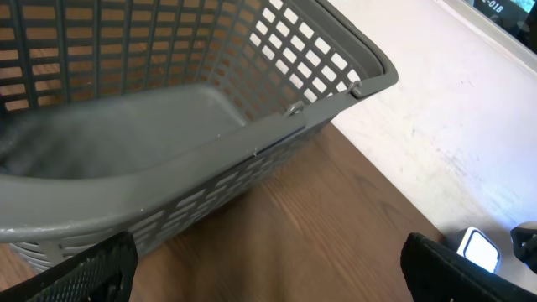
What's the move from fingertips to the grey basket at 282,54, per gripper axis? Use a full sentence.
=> The fingertips will meet the grey basket at 282,54 after a gripper-frame move of 0.7 inches to the right, 0.8 inches up and 15.1 inches forward.
